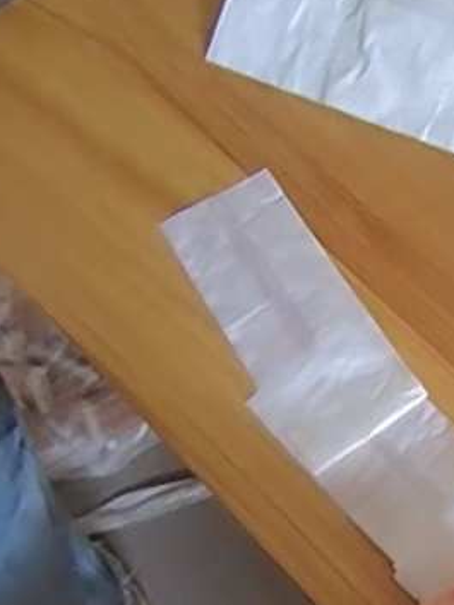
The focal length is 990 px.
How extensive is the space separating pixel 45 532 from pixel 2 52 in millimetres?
353

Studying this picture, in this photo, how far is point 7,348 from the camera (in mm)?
988

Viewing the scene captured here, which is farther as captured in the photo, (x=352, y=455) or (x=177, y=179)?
(x=177, y=179)

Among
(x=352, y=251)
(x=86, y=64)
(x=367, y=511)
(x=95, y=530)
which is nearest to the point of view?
(x=367, y=511)

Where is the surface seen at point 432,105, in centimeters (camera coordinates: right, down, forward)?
(13.6, -13.1, 63.9)

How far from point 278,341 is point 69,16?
0.295 meters

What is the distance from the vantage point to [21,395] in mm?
983

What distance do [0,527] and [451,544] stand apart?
13.11 inches

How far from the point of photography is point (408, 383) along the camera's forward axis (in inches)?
22.37

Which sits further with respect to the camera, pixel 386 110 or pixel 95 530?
pixel 95 530

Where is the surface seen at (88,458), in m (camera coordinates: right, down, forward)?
(-0.142, 0.159, 1.056)

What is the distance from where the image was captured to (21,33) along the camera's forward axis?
702 mm

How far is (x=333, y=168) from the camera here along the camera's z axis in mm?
651

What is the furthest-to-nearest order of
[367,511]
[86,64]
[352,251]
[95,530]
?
[95,530] > [86,64] > [352,251] > [367,511]

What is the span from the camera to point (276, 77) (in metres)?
0.668

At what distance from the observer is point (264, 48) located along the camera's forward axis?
0.670 metres

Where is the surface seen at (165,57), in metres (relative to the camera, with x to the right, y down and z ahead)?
(-0.044, -0.173, 0.691)

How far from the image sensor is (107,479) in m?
1.080

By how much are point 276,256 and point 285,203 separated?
0.128 ft

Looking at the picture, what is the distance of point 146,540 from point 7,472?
1.282 ft

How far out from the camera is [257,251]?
615mm

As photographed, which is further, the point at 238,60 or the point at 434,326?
the point at 238,60

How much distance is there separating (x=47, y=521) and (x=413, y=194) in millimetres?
369
